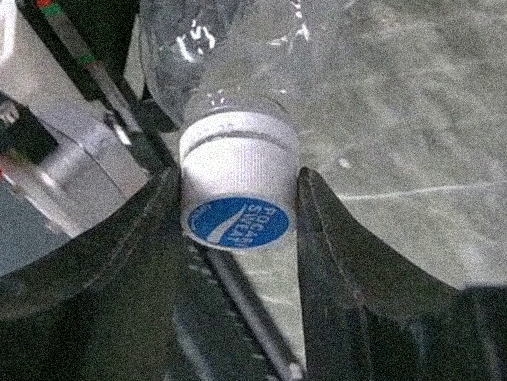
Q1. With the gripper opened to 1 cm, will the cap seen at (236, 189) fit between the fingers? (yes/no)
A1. No.

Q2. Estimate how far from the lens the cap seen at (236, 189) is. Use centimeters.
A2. 13.0 cm.

